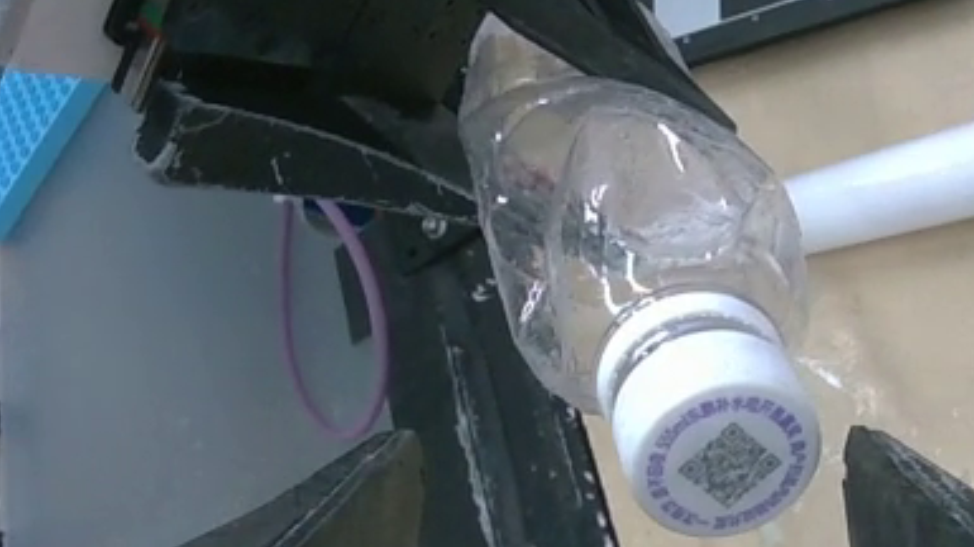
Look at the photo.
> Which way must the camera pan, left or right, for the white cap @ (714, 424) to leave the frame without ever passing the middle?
left
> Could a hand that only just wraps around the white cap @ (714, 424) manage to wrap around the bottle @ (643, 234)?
no
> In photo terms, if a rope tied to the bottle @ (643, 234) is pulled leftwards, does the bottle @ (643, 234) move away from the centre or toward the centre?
toward the centre
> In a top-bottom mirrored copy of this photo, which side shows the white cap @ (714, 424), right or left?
right
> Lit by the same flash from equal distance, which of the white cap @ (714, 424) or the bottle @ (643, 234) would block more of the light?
the bottle
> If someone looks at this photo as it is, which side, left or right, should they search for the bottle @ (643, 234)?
right
